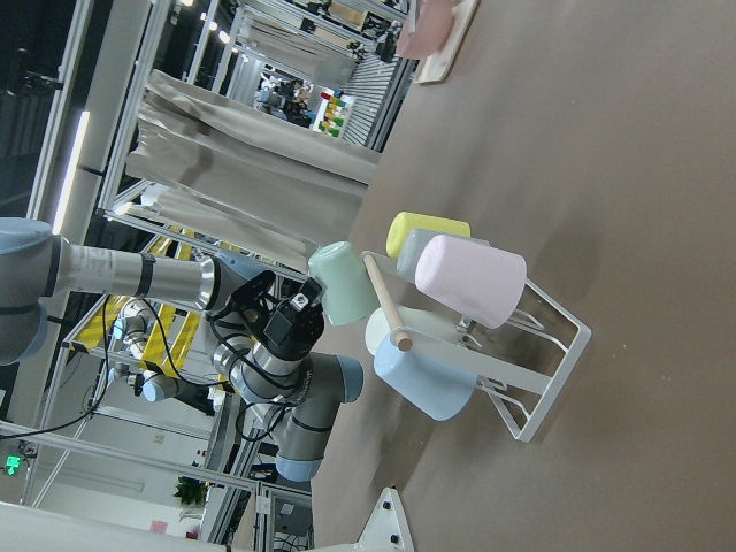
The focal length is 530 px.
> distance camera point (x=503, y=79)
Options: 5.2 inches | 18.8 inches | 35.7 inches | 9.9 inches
35.7 inches
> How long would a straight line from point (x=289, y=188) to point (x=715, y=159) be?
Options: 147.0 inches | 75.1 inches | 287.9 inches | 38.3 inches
75.1 inches
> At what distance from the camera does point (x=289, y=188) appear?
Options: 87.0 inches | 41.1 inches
87.0 inches
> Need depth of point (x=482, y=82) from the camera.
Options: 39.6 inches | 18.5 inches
39.6 inches
